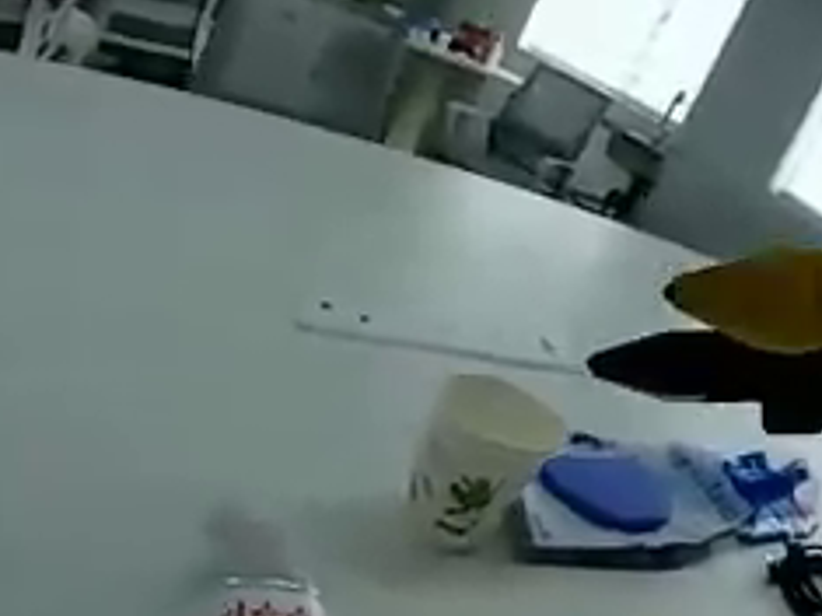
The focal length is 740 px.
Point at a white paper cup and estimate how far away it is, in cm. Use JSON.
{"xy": [477, 460], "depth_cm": 36.5}
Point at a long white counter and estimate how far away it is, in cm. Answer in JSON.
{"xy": [5, 341], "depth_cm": 36.9}
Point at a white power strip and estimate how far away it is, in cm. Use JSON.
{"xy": [438, 334], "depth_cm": 63.2}
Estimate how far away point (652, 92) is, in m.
3.576
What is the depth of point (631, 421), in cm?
64.9
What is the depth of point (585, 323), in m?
0.818
